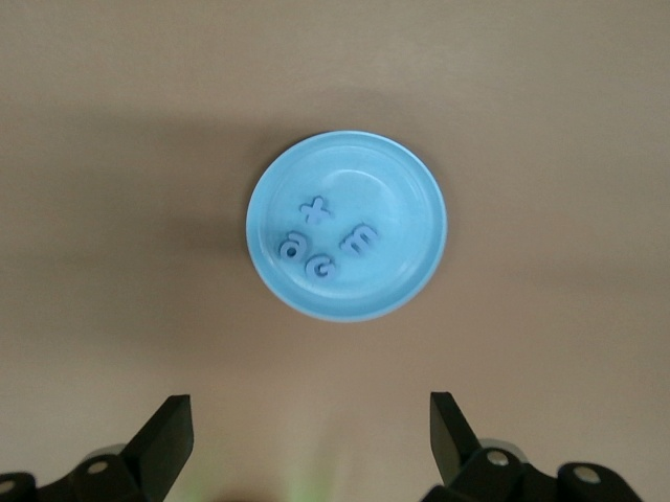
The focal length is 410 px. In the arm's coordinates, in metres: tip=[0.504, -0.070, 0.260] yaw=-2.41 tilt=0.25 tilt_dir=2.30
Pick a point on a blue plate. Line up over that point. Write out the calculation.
Blue plate: at (345, 225)
Going straight down, the gripper lands at: (323, 220)
Gap right in the picture ≈ 0.023 m
Gap up in the picture ≈ -0.007 m
Picture right, in the arm's axes = (cos(yaw), sin(yaw)) = (cos(-2.41), sin(-2.41)) = (-0.744, -0.668)
Picture up, in the arm's axes = (-sin(yaw), cos(yaw)) = (0.668, -0.744)
Move = gap right × picture right + gap up × picture up = 0.023 × (-0.744, -0.668) + (-0.007) × (0.668, -0.744) = (-0.022, -0.010) m
New position = tip + move = (0.504, -0.070) + (-0.022, -0.010) = (0.482, -0.080) m
Length of the move = √((-0.022)² + (-0.010)²) = 0.024 m
Lined up to begin with (within 0.02 m)? 0.024 ≥ 0.02, so no
